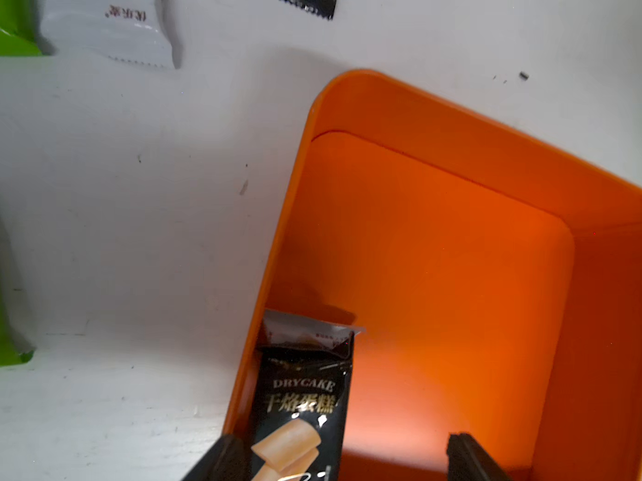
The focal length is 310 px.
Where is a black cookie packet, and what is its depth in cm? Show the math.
Position in the image: (301, 398)
Edges: (253, 403), (345, 414)
Size in the image = √((345 - 253)² + (414 - 403)²) = 93 px
Physical size ≈ 4.1 cm
Depth = focal length × physical size / size in the image = 310 × 4.1 / 93 = 13.7 cm
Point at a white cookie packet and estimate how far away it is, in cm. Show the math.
Position in the image: (116, 27)
Edges: (40, 34), (165, 34)
Size in the image = 165 - 40 = 125 px
Physical size ≈ 5.5 cm
Depth = focal length × physical size / size in the image = 310 × 5.5 / 125 = 13.6 cm
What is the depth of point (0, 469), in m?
0.14
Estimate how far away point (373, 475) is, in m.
0.17
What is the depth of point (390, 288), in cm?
17.7
